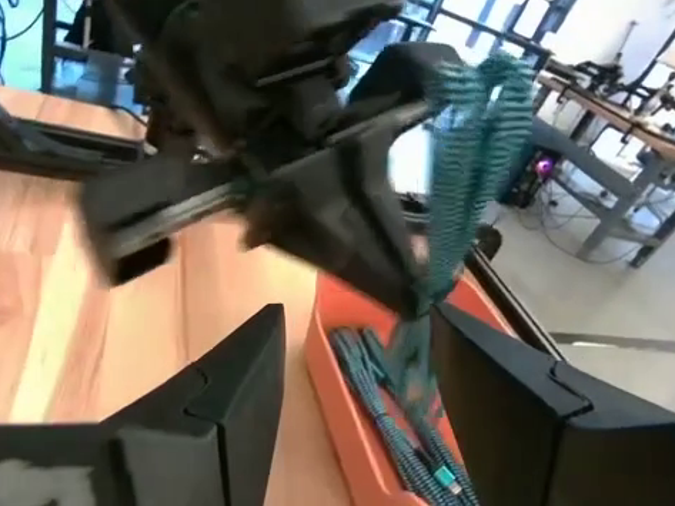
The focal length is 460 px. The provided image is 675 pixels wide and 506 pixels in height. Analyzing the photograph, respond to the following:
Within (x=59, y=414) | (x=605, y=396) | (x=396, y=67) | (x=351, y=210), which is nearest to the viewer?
(x=605, y=396)

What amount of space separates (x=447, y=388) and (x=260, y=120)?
0.405 ft

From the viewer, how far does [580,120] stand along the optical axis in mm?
3628

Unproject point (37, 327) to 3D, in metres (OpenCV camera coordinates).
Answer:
(-0.198, 0.049, 0.301)

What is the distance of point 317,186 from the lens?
0.562 feet

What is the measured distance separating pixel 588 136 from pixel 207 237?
12.626ft

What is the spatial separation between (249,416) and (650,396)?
103.26 inches

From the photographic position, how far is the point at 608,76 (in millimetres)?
3593

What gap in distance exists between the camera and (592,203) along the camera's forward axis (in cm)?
334.9

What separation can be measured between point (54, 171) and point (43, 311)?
17.7 centimetres

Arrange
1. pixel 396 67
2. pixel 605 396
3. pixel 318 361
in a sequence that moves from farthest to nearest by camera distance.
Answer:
pixel 318 361 > pixel 396 67 > pixel 605 396

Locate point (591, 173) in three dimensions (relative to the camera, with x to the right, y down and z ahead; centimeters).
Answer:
(176.1, -55.5, 325.1)

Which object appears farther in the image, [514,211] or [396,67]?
[514,211]

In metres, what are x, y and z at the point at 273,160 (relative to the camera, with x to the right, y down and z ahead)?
(-0.024, -0.034, 0.170)

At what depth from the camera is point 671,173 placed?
296.5cm

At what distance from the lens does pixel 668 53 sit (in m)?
3.09

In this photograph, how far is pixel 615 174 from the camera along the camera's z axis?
3130 mm

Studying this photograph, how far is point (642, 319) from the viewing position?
2.74m

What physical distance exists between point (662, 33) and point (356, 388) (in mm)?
4369

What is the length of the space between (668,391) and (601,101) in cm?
215.7

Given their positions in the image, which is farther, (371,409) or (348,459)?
(371,409)

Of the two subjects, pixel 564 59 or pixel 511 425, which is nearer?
pixel 511 425

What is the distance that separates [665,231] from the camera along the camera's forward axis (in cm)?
336.6
